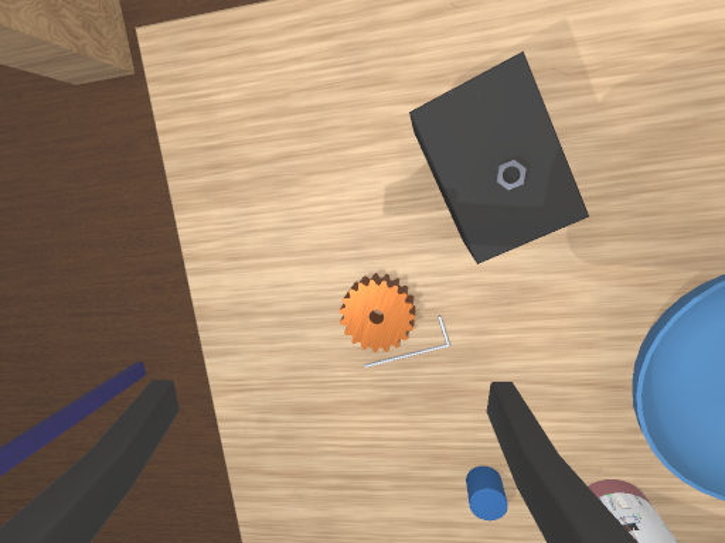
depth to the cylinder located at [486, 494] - 31.7cm
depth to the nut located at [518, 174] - 20.3cm
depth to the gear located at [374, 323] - 30.7cm
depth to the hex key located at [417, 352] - 32.8cm
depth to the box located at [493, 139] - 20.4cm
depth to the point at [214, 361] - 36.1cm
